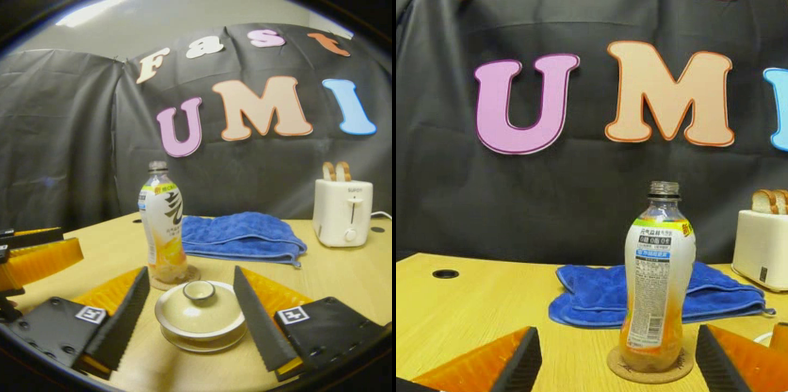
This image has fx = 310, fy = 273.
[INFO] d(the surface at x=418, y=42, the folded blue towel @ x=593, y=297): 32 inches
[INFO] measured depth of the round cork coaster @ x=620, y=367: 9 inches
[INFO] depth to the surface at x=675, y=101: 28 inches
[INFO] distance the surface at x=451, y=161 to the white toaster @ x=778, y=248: 29 inches
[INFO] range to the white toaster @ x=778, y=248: 17 inches
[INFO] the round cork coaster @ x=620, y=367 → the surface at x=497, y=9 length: 38 inches
